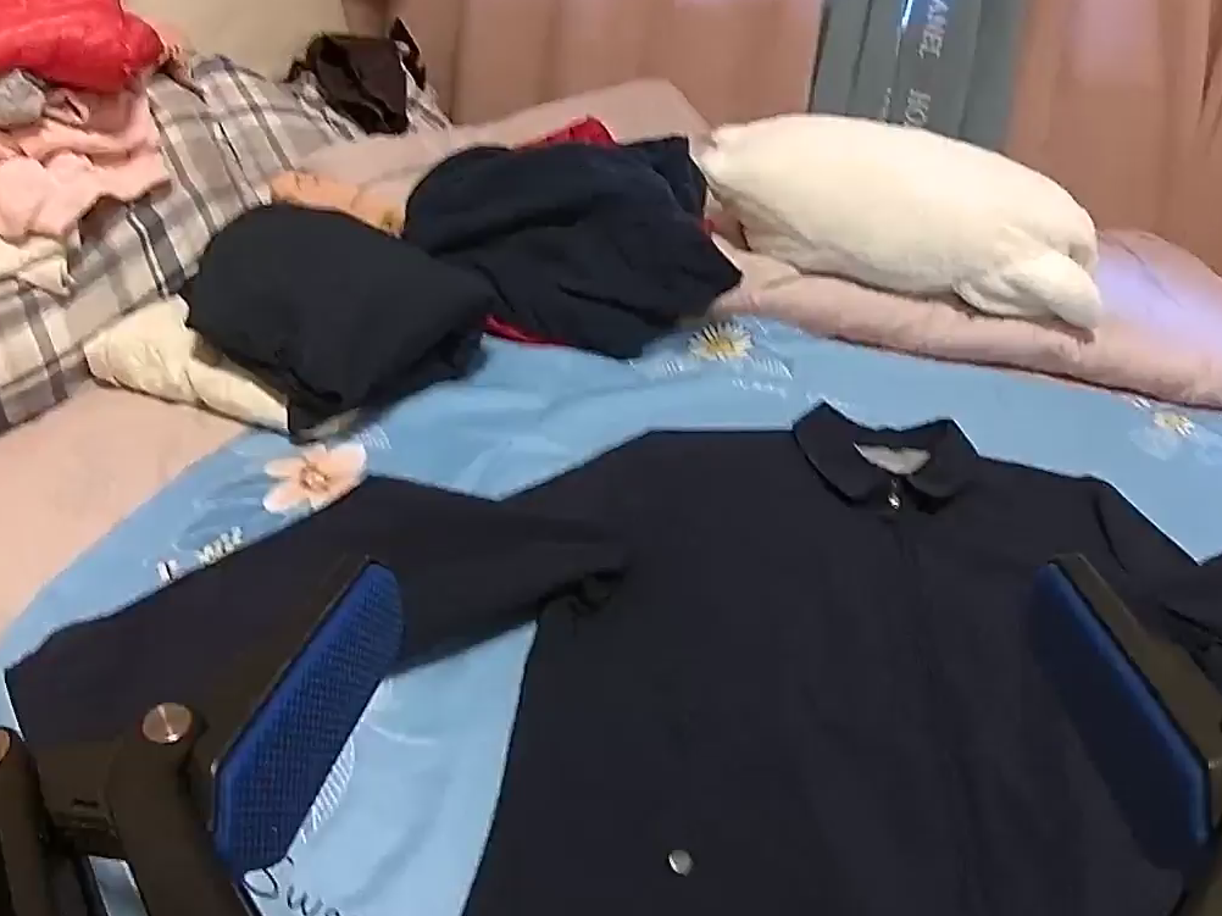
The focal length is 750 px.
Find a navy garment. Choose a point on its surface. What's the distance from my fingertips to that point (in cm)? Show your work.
Where the fingertips would meet: pixel (720, 547), depth ≈ 13.1 cm
Navy garment: pixel (595, 253), depth ≈ 80.2 cm
Ahead = object depth - fingertip depth = 80.2 - 13.1 = 67.1 cm
Right of the fingertips ≈ -13.6 cm
Down from the fingertips ≈ -14.2 cm
Straight-line distance = sqrt(ahead^2 + right^2 + down^2) = sqrt(67.1^2 + (-13.6)^2 + (-14.2)^2) = 69.9 cm
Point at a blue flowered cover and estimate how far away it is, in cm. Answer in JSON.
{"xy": [365, 897], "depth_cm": 25.9}
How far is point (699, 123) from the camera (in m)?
1.51
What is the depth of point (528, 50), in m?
1.53
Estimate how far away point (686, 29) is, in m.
1.50
